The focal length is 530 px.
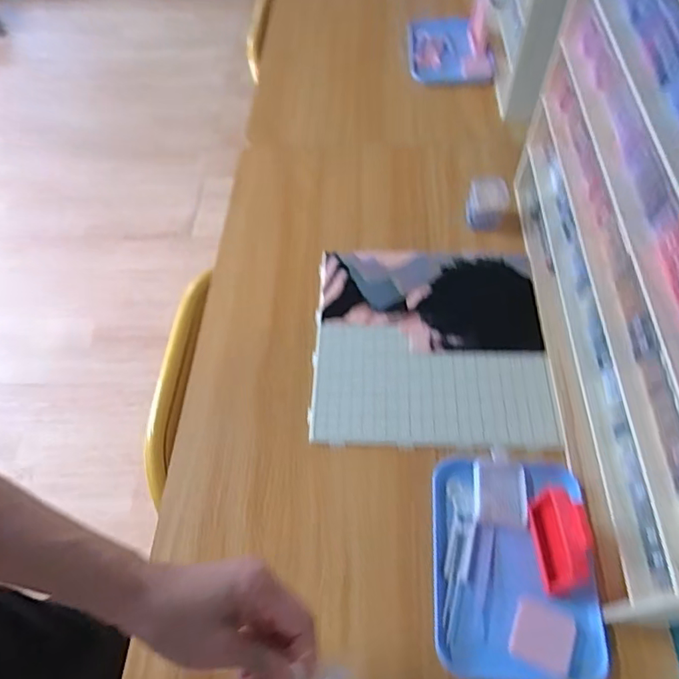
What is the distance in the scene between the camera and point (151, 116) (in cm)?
210.3

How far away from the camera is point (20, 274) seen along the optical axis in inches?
69.13

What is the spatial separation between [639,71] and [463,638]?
1.735ft

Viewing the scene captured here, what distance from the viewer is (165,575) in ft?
1.12

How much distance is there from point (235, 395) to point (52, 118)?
6.770 feet

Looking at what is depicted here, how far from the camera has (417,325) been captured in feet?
2.16

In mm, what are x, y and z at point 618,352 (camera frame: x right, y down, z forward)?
(256, 12, 485)

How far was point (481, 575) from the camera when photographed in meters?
0.51

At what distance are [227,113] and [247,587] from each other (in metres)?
1.99

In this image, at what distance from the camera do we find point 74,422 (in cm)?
142.3

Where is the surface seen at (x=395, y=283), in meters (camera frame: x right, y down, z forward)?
(0.073, -0.073, 0.694)

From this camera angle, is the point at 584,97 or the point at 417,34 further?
the point at 417,34

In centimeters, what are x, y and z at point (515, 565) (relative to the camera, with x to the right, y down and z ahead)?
(17.0, 21.9, 51.0)

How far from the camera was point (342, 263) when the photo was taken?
28.28 inches

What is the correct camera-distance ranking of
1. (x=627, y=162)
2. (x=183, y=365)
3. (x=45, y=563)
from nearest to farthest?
(x=45, y=563), (x=627, y=162), (x=183, y=365)

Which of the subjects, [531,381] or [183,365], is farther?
[183,365]

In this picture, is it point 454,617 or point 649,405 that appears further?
point 454,617

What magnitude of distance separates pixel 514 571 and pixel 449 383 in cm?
20.9

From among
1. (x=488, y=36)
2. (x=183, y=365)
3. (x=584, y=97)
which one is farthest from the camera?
(x=488, y=36)

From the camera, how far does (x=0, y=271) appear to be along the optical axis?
176.7 centimetres

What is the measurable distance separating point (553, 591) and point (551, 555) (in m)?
0.04

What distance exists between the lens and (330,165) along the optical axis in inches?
30.88

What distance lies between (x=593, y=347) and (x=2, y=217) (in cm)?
202.1
